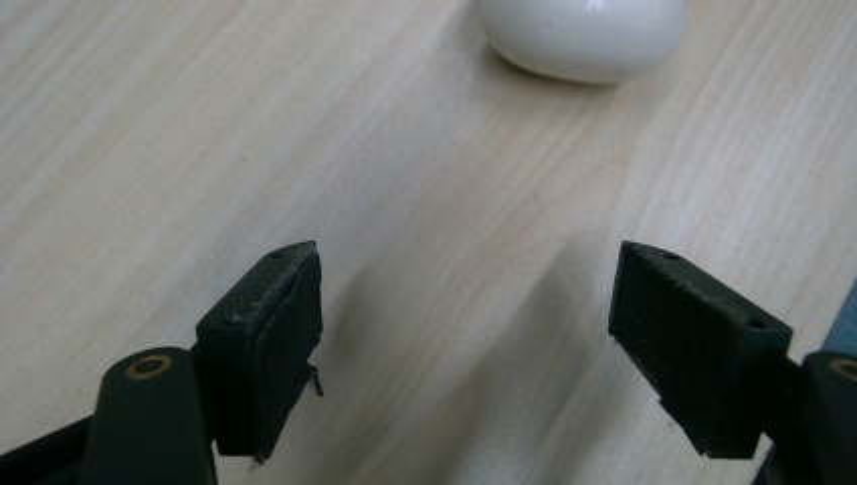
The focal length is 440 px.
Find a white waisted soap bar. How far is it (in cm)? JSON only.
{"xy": [585, 41], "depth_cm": 10.7}
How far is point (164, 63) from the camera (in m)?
0.138
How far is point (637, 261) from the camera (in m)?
0.088
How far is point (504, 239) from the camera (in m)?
0.127
